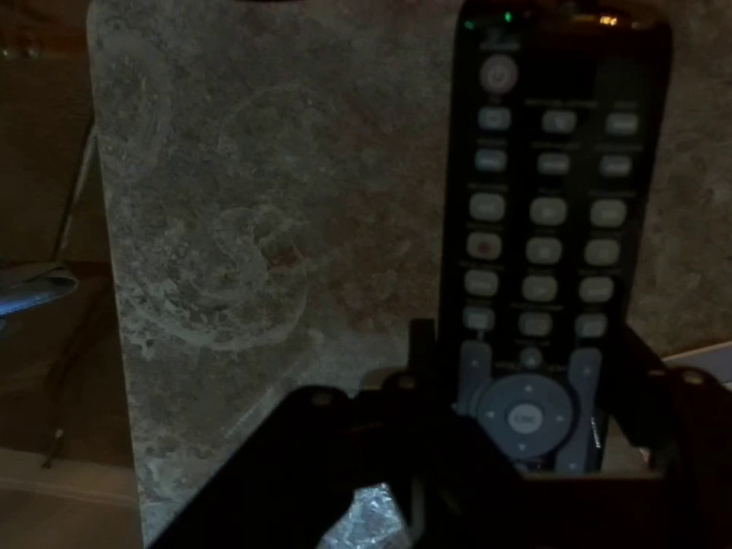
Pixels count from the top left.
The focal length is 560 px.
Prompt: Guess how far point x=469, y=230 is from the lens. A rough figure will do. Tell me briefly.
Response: I'd estimate 135mm.

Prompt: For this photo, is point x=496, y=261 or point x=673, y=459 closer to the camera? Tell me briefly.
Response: Point x=673, y=459 is the nearer one.

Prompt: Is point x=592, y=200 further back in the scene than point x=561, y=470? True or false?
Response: false

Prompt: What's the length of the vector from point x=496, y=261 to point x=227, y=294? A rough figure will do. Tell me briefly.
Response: Roughly 237mm in a straight line.

